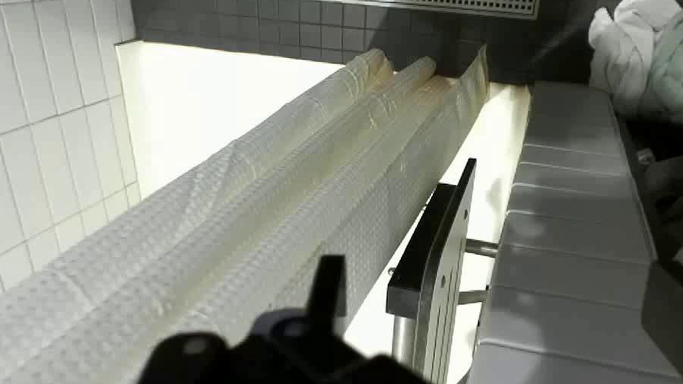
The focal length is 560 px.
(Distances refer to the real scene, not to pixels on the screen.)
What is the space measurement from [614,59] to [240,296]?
87.3 centimetres

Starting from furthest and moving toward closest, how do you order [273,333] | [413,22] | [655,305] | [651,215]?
[413,22]
[651,215]
[655,305]
[273,333]

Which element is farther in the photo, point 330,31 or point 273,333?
point 330,31

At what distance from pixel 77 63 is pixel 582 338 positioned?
114.9cm

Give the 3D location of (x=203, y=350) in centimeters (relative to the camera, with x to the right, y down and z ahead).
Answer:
(-2.6, 3.0, 10.5)

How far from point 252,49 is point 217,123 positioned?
194mm

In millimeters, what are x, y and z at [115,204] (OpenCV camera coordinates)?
(-526, 31, 1366)

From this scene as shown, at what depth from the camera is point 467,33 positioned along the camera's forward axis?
1.09m

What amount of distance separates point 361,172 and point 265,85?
0.64 meters

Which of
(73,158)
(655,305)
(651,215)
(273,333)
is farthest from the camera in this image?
(73,158)

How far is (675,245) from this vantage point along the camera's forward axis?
0.51 m

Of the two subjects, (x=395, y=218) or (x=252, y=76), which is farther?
(x=252, y=76)

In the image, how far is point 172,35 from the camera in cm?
131.0

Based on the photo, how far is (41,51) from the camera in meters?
1.13

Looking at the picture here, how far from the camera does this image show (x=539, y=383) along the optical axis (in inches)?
13.73

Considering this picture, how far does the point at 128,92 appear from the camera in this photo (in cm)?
136.6

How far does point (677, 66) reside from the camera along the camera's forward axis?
959mm

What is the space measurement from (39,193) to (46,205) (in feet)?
0.10

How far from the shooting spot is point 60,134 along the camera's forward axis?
47.08 inches

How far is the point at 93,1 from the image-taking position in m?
1.23

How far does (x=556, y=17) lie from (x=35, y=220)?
3.545 ft

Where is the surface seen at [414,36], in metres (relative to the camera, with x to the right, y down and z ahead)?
(0.147, -0.311, 1.127)

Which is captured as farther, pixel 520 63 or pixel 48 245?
pixel 48 245
